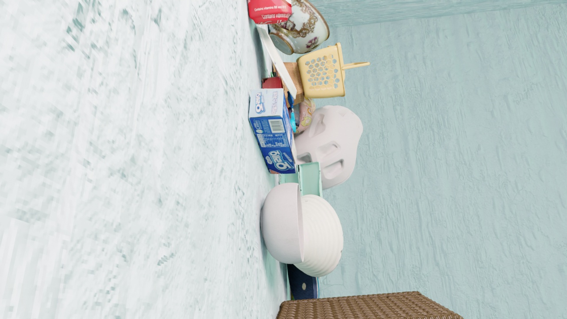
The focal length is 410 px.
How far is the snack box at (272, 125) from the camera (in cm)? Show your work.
Edges: (263, 88), (281, 173)
Physical size ≈ 15.5 cm
Apparent size = √((281 − 263)² + (173 − 88)²) = 87 px
Distance = focal length × physical size ÷ apparent size = 410 × 15.5 ÷ 87 = 73.0 cm
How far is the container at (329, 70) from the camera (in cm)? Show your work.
Edges: (297, 63), (369, 63)
Physical size ≈ 18.2 cm
Apparent size = 369 − 297 = 72 px
Distance = focal length × physical size ÷ apparent size = 410 × 18.2 ÷ 72 = 103.6 cm
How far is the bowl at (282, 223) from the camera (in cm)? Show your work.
Edges: (279, 184), (284, 263)
Physical size ≈ 13.3 cm
Apparent size = √((284 − 279)² + (263 − 184)²) = 79 px
Distance = focal length × physical size ÷ apparent size = 410 × 13.3 ÷ 79 = 69.0 cm
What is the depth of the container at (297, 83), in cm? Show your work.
Edges: (284, 62), (296, 104)
Physical size ≈ 10.9 cm
Apparent size = √((296 − 284)² + (104 − 62)²) = 44 px
Distance = focal length × physical size ÷ apparent size = 410 × 10.9 ÷ 44 = 101.6 cm
